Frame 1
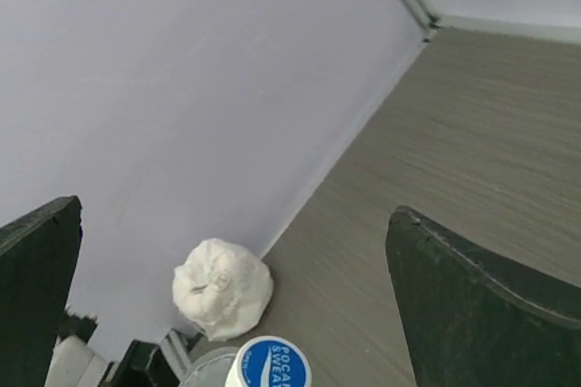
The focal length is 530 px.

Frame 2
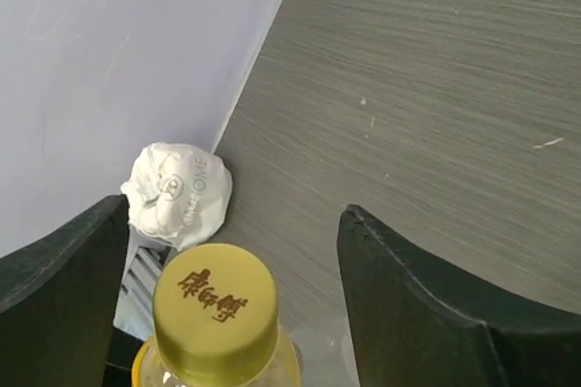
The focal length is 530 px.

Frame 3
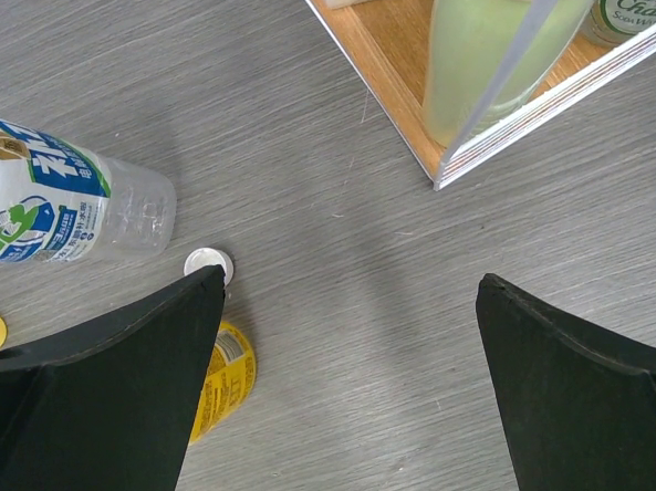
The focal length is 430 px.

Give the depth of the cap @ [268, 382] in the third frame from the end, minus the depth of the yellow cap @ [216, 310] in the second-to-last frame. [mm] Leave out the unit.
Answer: 64
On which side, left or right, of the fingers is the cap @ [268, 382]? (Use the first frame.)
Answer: right
